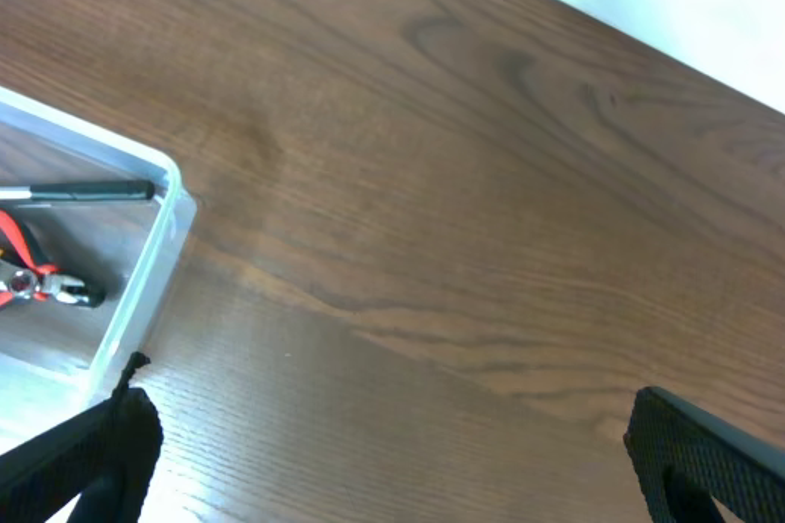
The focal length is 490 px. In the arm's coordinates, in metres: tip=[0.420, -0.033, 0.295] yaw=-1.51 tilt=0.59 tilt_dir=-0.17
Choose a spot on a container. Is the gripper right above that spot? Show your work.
Container: at (11, 369)
Spot straight below the gripper: (331, 343)
Offset right in the image ≈ -0.237 m
Offset up in the image ≈ -0.021 m
Image right, in the arm's axes = (cos(yaw), sin(yaw)) = (cos(-1.51), sin(-1.51)) = (0.061, -0.998)
Image up, in the arm's axes = (-sin(yaw), cos(yaw)) = (0.998, 0.061)
Move = offset right × image right + offset up × image up = -0.237 × (0.061, -0.998) + (-0.021) × (0.998, 0.061) = (-0.035, 0.235) m
Goal = tip + move = (0.420, -0.033) + (-0.035, 0.235) = (0.385, 0.202) m
Length of the move = √((-0.035)² + 0.235²) = 0.238 m
Lined up (within 0.02 m)? 0.238 ≥ 0.02, so no
